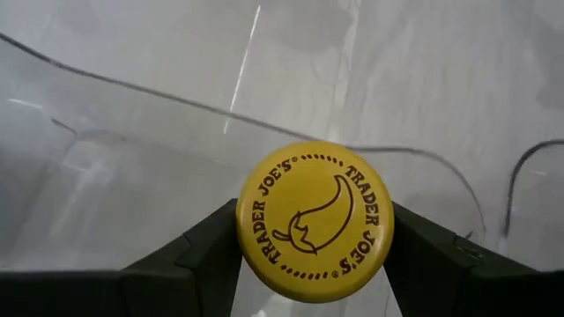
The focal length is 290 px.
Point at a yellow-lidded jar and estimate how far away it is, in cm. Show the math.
Location: (315, 223)
Opposite edges: (236, 221), (393, 221)
Size in pixels = 393 - 236 = 157 px
True size: about 4.5 cm
Distance = focal length * true size / size in pixels = 290 * 4.5 / 157 = 8.3 cm
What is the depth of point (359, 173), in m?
0.08
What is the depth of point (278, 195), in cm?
8.4
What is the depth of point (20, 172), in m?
0.20
